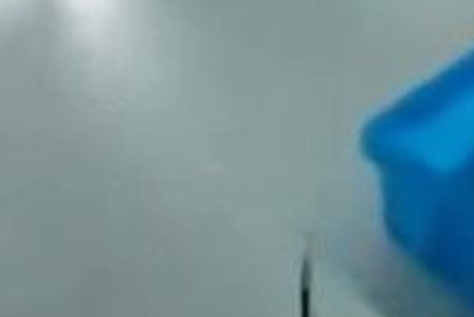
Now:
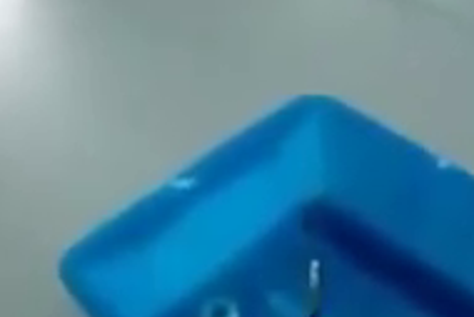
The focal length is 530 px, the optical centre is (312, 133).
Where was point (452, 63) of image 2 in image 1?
out of view
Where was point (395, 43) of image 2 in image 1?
out of view
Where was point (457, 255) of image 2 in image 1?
out of view
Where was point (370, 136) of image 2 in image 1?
out of view
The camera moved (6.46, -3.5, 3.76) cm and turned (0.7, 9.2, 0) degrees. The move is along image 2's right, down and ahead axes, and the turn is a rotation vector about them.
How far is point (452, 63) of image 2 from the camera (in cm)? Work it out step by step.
Match in image 1: out of view, so can't triangulate
Depth by eye ~ 33.2 cm
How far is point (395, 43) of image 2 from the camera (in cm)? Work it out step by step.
Match in image 1: out of view, so can't triangulate
Depth by eye ~ 35.1 cm
